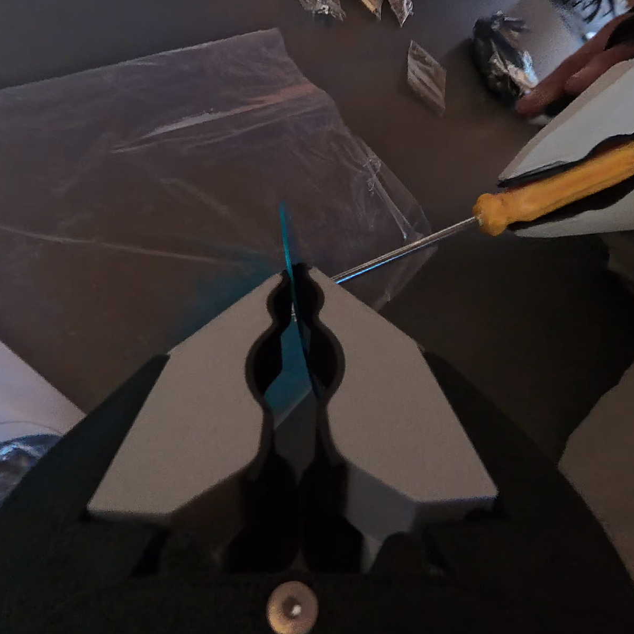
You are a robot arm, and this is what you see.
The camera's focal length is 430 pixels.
(1) what depth is the spot at [289, 224] at
I need it in inches. Tell me briefly.
Solution: Close to 8.7 inches.
(2) How far away from the viewer does the spot at [208, 254] sit? I need it in inches. Tell me briefly.
Solution: The camera is 7.5 inches from the spot at [208, 254].
(3) Of the two, the spot at [197, 342] and the spot at [428, 23], which one is farther back? Tell me briefly.
Solution: The spot at [428, 23] sits farther back.
(4) Which one's further back, the spot at [273, 239] or the spot at [35, 345]? Tell me briefly.
Solution: The spot at [273, 239] is farther.
